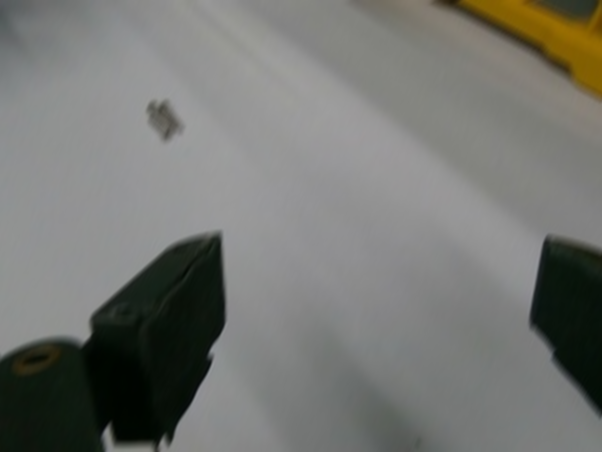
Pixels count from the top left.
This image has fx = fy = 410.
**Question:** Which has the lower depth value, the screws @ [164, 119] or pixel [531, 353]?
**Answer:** pixel [531, 353]

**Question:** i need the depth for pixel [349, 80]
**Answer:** 26.8 centimetres

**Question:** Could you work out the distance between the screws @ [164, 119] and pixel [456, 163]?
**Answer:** 18.1 centimetres

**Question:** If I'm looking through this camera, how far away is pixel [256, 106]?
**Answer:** 26.4 centimetres

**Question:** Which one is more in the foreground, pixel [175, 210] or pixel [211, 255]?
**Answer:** pixel [211, 255]

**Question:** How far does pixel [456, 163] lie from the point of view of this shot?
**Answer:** 21.8 centimetres

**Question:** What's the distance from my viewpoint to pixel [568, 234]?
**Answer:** 18.5 centimetres

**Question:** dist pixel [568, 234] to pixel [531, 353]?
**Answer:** 6.5 centimetres

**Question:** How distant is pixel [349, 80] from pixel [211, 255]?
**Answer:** 21.2 centimetres

